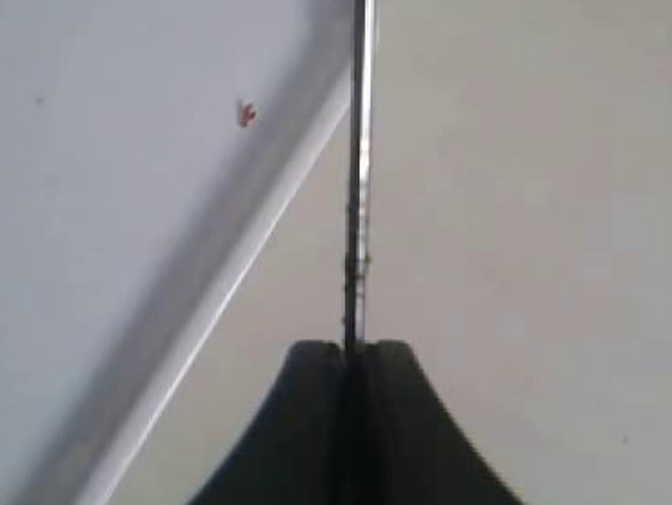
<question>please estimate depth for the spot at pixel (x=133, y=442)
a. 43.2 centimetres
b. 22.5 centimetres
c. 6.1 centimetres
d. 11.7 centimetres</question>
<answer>b.</answer>
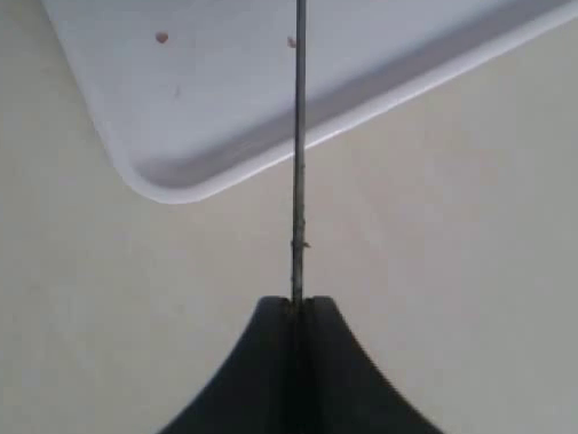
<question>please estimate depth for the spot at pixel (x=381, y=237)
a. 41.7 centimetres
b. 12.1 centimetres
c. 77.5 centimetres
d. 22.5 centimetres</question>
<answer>d.</answer>
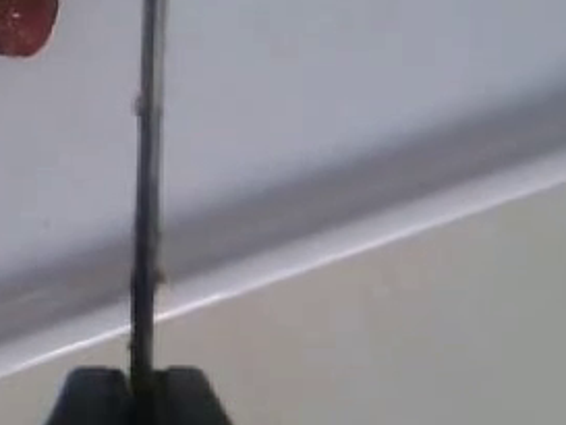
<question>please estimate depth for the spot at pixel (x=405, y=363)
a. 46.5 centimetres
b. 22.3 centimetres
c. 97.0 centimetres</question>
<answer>b.</answer>
